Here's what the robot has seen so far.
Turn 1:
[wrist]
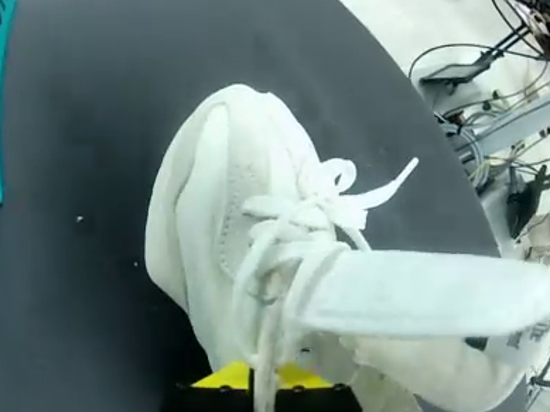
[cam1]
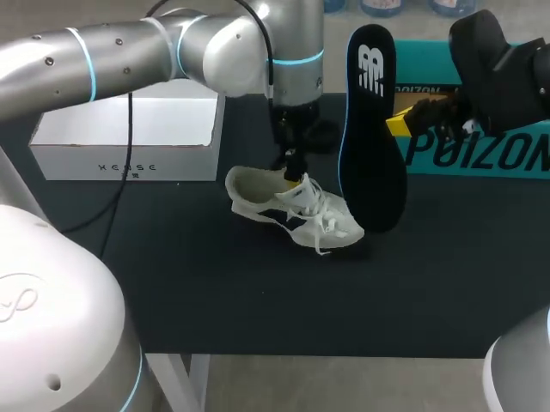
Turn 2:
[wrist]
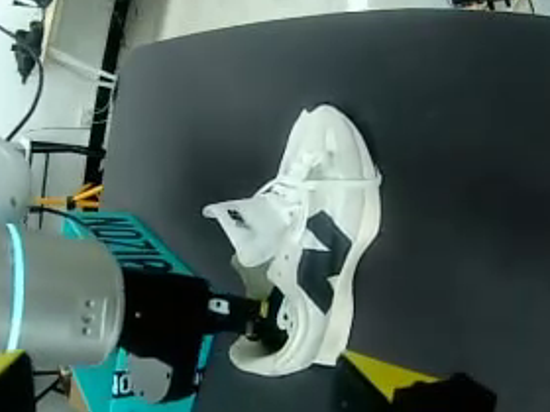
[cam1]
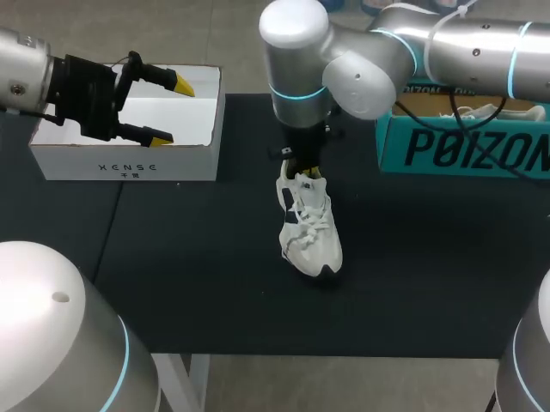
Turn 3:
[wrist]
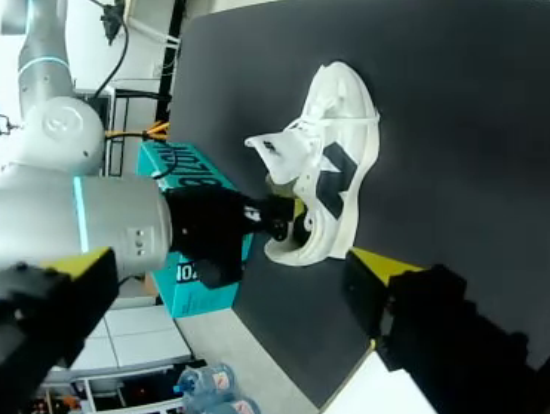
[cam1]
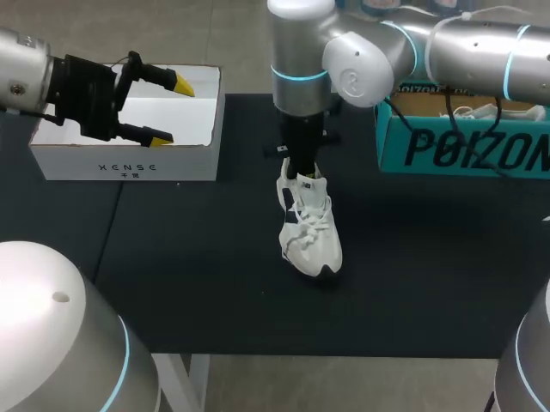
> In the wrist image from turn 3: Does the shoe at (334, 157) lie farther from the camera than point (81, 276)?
yes
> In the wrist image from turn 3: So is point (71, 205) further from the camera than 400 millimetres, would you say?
no
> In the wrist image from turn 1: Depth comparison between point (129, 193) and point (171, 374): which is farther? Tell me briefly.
Point (129, 193) is further.
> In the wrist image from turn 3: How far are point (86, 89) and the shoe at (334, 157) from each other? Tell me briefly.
Roughly 3069 millimetres in a straight line.
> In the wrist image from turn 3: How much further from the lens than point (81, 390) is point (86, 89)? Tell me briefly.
About 358 millimetres further away.
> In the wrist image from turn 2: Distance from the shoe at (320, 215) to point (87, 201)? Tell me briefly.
It's about 2460 millimetres.
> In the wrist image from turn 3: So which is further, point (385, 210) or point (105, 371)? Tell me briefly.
Point (105, 371).
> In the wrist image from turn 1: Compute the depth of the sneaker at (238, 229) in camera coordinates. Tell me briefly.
Approximately 126 millimetres.
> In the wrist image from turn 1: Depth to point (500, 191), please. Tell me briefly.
Looks like 858 millimetres.
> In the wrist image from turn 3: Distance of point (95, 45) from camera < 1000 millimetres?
no
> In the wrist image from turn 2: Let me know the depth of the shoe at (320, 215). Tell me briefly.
395 millimetres from the camera.
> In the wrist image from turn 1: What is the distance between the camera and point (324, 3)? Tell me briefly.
It's about 306 millimetres away.
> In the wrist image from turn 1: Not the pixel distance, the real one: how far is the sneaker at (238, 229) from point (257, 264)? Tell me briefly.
About 23 millimetres.
